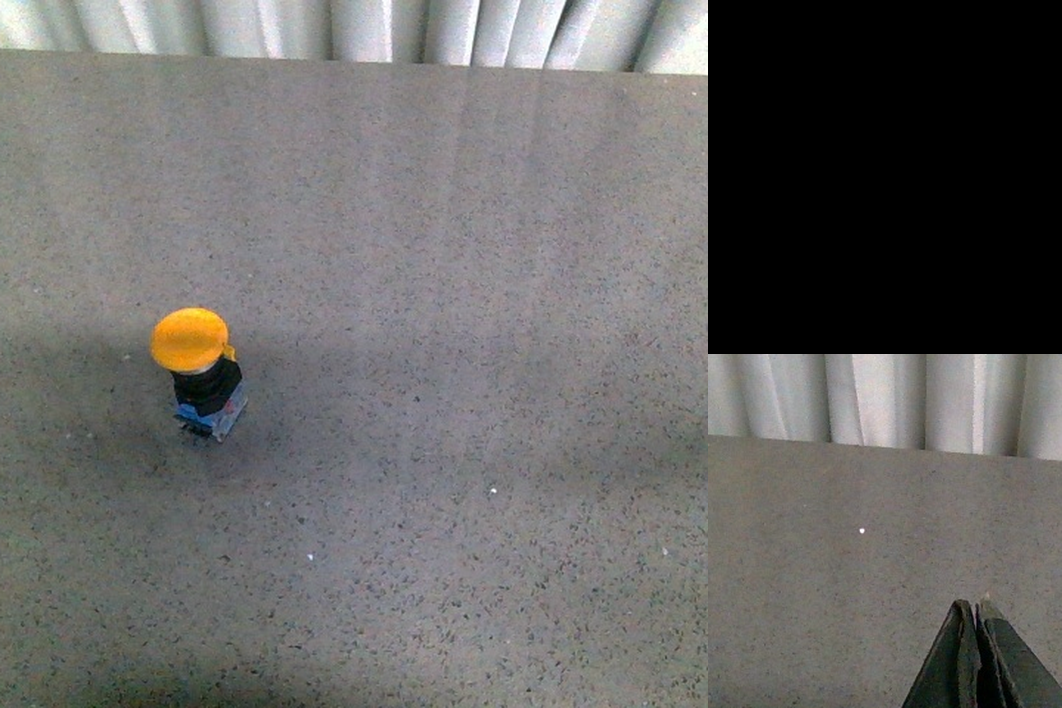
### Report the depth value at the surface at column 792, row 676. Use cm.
38.1

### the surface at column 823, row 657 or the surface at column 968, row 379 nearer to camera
surface at column 823, row 657

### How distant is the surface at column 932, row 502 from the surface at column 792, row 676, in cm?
28.6

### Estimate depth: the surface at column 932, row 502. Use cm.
59.9

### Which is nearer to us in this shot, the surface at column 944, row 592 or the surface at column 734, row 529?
surface at column 944, row 592

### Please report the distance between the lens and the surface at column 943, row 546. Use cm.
52.2

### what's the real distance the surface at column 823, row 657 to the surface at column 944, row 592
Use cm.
12.6

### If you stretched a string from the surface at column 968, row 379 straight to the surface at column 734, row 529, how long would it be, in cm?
33.7

